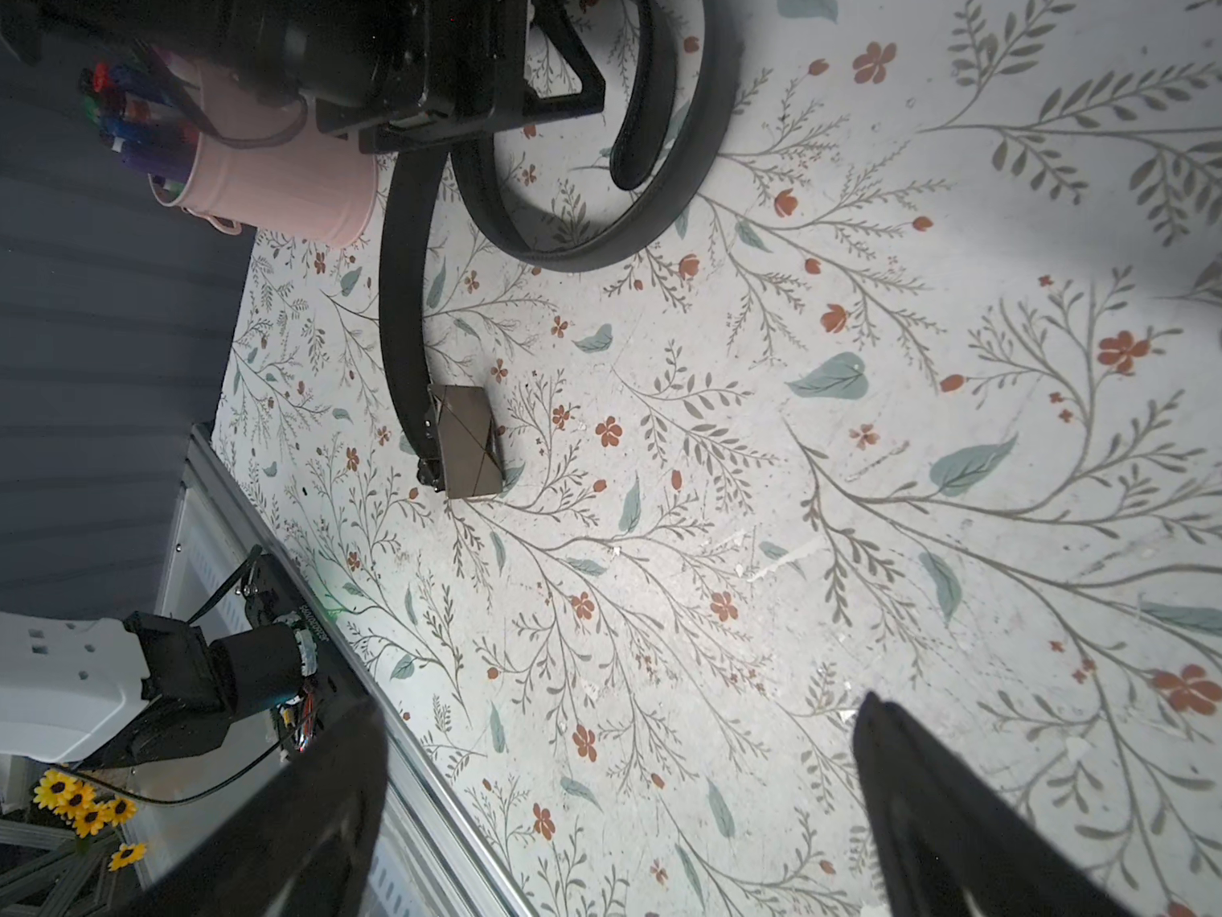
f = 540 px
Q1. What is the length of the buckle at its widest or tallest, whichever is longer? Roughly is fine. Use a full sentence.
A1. The longest side of the buckle is approximately 7 centimetres.

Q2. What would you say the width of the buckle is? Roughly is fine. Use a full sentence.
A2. The width across the buckle works out to 4 centimetres.

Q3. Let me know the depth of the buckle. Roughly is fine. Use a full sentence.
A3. Measured from the camera, the buckle is 34 centimetres away.

